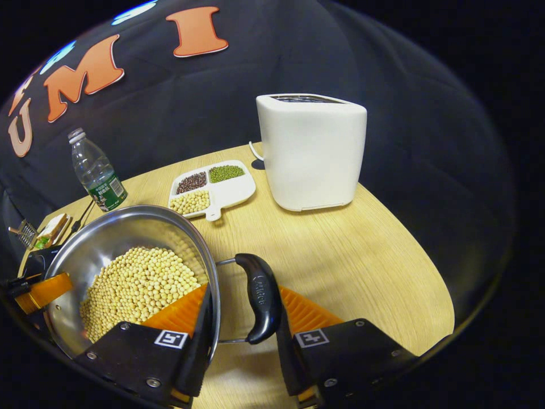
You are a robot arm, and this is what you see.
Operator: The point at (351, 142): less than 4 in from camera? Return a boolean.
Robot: false
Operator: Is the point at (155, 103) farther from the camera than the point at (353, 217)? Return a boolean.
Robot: true
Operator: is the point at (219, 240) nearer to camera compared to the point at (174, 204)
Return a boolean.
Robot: true
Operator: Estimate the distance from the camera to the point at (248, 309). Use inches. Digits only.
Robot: 5.7
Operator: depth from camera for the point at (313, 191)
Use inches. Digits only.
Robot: 8.4
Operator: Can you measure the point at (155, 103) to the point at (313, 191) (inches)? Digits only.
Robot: 19.3
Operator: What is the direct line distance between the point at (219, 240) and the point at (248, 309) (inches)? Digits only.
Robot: 4.1
